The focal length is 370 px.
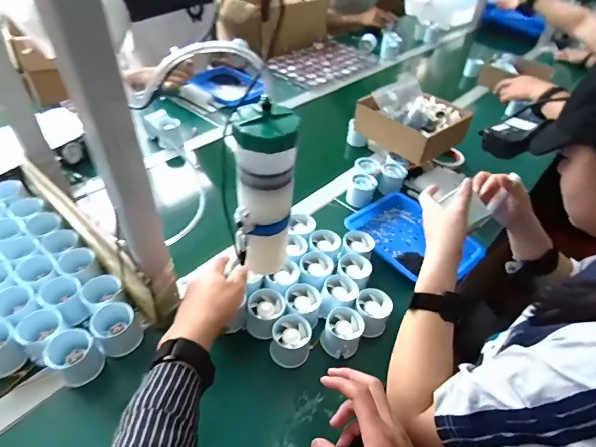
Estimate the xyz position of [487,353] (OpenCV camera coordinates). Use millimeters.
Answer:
(283, 195, 543)

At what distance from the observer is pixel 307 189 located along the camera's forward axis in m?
1.267

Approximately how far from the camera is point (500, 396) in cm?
35.3

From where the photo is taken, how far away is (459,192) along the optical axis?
0.480 meters

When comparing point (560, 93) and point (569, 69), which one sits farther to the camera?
point (569, 69)

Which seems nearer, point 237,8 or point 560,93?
point 560,93

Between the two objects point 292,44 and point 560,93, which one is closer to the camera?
point 560,93

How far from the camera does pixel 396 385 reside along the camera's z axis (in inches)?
16.61

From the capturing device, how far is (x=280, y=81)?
4.051 feet

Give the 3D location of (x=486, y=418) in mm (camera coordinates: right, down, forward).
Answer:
(184, 191, 353)

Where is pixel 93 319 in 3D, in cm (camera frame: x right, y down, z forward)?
(-27.0, 12.7, 48.7)

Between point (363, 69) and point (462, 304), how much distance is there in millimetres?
914

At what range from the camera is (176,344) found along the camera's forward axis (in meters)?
0.345

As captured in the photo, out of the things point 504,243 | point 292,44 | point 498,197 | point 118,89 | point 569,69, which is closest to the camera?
point 118,89

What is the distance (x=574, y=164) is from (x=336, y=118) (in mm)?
916

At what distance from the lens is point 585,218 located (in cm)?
41.8

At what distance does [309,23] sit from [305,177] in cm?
68.8

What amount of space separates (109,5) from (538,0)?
1.804m

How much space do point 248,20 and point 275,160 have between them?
131.4 cm

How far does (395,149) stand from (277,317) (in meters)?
0.494

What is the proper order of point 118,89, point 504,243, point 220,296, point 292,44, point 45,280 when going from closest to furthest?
point 118,89 → point 220,296 → point 45,280 → point 504,243 → point 292,44

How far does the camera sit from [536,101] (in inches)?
41.02

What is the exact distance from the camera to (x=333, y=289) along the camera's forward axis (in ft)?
1.839
